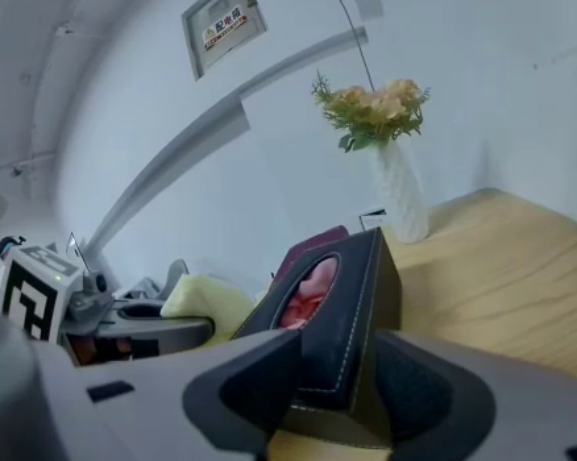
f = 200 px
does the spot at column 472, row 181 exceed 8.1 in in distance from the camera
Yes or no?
Yes
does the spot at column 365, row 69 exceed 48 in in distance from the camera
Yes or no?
No
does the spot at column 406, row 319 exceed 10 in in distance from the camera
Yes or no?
No
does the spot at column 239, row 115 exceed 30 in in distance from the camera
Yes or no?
Yes
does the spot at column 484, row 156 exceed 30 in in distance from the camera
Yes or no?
No
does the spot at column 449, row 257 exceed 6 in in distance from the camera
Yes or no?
Yes
